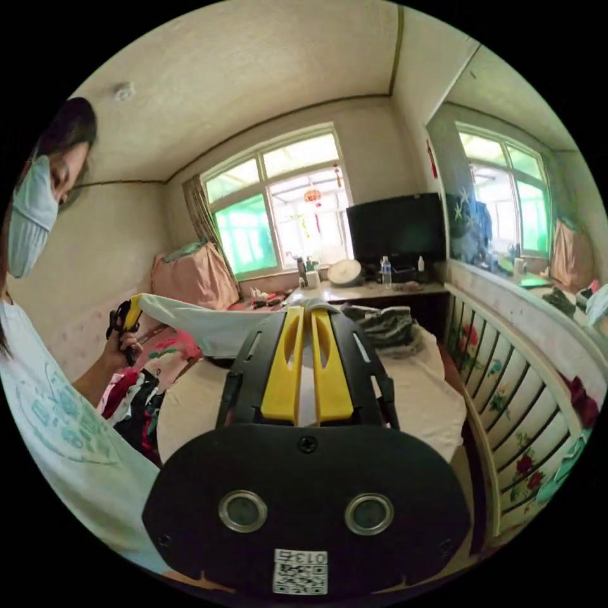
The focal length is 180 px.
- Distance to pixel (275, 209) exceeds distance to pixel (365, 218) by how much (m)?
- Approximately 0.53 metres.
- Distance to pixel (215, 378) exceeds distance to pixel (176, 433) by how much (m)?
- Approximately 0.31 metres.
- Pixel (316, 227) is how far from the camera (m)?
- Approximately 2.00 metres.
